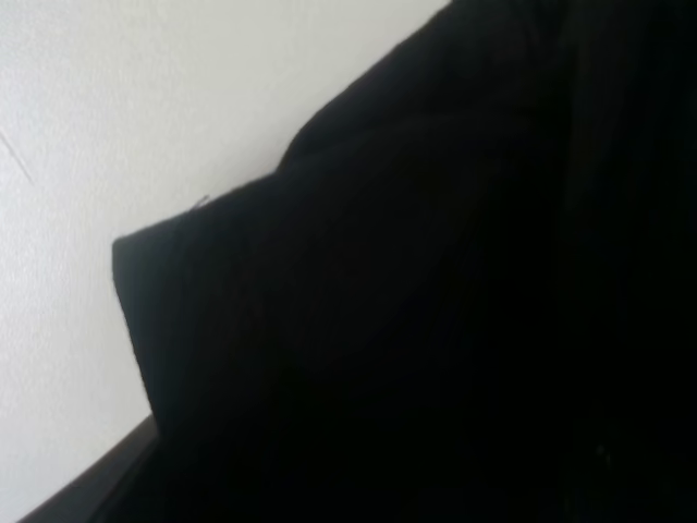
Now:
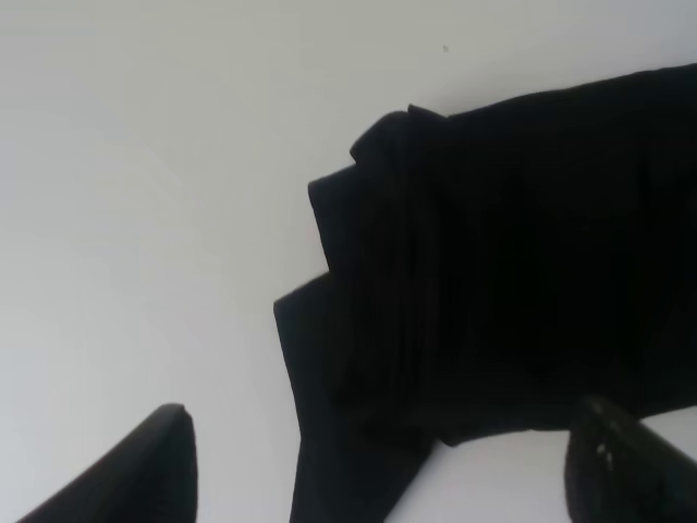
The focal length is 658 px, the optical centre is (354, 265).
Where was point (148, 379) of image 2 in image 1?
out of view
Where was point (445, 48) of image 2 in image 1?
out of view
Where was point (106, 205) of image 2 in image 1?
out of view
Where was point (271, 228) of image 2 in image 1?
out of view
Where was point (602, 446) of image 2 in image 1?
on the gripper
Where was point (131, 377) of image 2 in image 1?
out of view
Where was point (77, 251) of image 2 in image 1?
out of view
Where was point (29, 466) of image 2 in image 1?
out of view
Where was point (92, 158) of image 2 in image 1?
out of view
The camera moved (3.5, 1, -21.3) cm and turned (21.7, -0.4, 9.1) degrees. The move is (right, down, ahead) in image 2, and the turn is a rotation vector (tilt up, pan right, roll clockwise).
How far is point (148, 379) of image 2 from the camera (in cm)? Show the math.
Match in image 1: out of view, so can't triangulate
Depth by eye ≈ 32.9 cm
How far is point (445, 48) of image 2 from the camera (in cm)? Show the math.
Match in image 1: out of view, so can't triangulate
Depth by eye ≈ 34.1 cm
